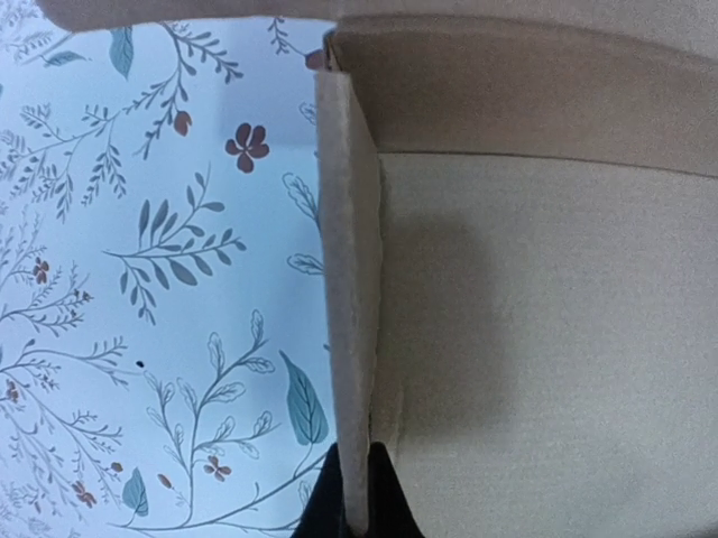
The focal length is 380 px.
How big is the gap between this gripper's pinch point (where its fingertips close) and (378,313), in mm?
44

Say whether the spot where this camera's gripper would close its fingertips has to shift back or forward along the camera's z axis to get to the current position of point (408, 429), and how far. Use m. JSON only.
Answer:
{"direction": "forward", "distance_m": 0.022}

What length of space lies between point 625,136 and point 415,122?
60mm

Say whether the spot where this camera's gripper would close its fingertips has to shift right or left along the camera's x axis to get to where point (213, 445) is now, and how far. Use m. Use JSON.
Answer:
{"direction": "left", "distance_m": 0.056}

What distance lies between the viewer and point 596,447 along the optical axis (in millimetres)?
106

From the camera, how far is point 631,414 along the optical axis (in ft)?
0.340

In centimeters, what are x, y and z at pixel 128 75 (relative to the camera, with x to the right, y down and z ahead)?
(-9.8, -8.1, 13.2)

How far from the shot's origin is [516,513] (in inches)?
4.39

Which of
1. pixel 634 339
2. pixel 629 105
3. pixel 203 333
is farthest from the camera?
pixel 203 333

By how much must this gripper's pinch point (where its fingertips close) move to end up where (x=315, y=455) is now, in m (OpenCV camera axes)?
(-0.015, 0.016, 0.032)

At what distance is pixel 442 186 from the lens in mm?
109

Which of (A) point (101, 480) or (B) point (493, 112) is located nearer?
(B) point (493, 112)

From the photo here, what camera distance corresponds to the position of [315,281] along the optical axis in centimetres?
12.1

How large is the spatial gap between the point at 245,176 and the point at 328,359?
2.65 inches

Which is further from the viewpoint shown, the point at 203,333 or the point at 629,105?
the point at 203,333

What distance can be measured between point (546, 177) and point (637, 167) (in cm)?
3.5

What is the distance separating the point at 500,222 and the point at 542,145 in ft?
0.085

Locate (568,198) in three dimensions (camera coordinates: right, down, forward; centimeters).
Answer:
(6.5, -2.0, 10.3)

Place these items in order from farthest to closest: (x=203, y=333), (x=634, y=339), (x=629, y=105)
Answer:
(x=203, y=333) > (x=634, y=339) > (x=629, y=105)

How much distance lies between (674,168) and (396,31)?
109mm

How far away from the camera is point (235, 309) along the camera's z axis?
12.7cm

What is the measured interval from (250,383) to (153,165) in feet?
0.297

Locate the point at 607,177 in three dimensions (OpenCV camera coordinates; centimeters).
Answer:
(7.9, -2.7, 10.0)

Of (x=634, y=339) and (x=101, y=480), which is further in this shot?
(x=101, y=480)

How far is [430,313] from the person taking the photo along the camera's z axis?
0.366ft

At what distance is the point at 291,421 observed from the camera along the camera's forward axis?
0.411 feet

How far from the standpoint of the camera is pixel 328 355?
12.2cm
